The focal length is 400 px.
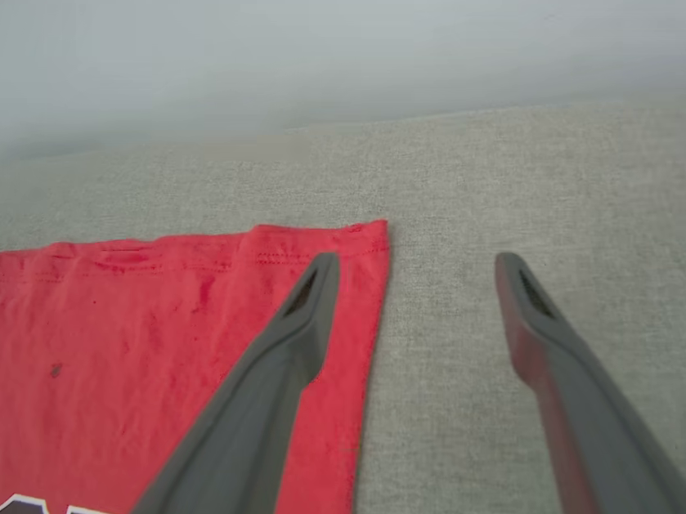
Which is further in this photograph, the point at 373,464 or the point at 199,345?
the point at 199,345

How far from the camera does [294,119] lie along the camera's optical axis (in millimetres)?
489

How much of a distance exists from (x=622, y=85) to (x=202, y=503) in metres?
0.468

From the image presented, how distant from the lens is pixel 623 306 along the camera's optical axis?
0.173m

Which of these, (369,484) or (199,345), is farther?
(199,345)

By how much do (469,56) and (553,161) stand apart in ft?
0.649

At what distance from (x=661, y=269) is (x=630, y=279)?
16 millimetres

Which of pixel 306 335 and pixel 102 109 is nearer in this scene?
pixel 306 335

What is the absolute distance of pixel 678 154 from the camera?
197 mm

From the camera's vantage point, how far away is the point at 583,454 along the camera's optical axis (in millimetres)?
59

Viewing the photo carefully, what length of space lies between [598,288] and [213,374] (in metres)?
0.204

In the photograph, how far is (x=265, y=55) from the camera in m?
0.412

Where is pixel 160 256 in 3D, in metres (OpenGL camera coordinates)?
(-0.117, 0.001, -0.282)

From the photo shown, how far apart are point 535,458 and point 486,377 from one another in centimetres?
3.9

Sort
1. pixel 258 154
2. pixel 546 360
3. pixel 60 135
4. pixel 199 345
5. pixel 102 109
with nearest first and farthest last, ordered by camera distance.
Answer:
pixel 546 360
pixel 199 345
pixel 258 154
pixel 102 109
pixel 60 135

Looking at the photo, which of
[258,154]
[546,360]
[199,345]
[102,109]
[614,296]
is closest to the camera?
[546,360]

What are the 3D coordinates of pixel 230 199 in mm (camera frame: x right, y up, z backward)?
(-75, 39, -287)

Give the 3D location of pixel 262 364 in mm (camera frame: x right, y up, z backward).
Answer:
(-14, -19, -76)

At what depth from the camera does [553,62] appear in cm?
34.9

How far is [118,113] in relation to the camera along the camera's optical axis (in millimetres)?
542

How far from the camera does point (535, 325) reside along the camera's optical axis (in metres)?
0.080

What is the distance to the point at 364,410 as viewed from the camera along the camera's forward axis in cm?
19.5

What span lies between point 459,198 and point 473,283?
5.5 centimetres
